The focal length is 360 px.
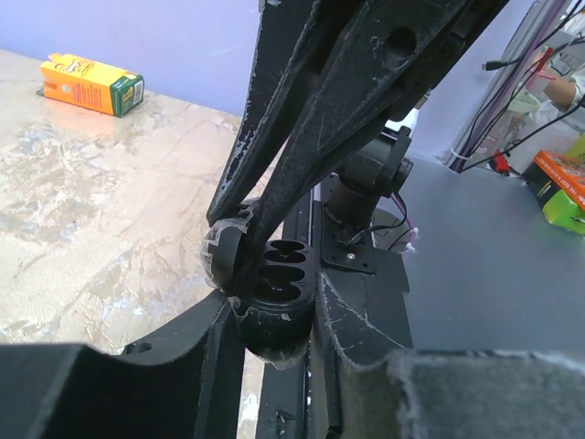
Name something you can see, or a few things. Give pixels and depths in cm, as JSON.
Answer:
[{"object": "open black case", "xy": [274, 297], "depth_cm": 11.5}]

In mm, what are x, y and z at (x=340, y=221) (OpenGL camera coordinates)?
(56, 1, -474)

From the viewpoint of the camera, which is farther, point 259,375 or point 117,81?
point 117,81

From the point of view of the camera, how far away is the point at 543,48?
608 millimetres

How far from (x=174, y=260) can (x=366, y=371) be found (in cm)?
36.5

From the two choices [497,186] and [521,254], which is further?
[497,186]

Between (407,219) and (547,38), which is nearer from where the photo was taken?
(407,219)

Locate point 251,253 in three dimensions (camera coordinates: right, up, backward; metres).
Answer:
(-0.016, -0.011, -0.120)

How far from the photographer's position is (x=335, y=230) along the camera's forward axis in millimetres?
472

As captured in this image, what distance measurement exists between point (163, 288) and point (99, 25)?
53.9 centimetres

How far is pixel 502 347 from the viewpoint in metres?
0.40

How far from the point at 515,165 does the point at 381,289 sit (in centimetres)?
57.9

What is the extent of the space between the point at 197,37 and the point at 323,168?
0.62 meters

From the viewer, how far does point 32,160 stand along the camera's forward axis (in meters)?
0.43

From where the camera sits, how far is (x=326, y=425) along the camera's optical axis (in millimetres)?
61

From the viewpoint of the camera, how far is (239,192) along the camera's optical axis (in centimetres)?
11.7

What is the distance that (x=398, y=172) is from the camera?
0.40 metres

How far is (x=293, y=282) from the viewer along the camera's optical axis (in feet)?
0.40
